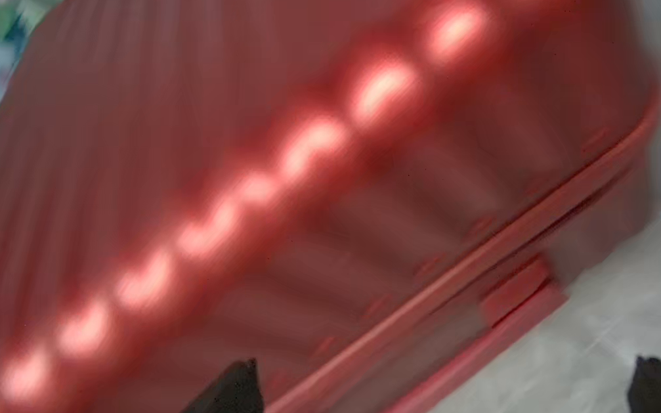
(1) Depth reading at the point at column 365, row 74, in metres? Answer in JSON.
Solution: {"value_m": 0.140}
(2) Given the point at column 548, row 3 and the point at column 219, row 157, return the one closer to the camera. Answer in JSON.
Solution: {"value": "point at column 548, row 3"}
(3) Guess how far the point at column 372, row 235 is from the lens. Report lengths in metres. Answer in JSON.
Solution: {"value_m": 0.173}
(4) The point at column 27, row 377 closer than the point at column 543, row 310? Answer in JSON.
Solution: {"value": true}
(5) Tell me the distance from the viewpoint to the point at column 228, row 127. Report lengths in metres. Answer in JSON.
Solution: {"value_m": 0.175}
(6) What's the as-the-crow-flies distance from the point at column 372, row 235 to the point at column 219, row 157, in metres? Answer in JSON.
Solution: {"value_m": 0.062}
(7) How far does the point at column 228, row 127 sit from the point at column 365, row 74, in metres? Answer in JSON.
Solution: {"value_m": 0.060}
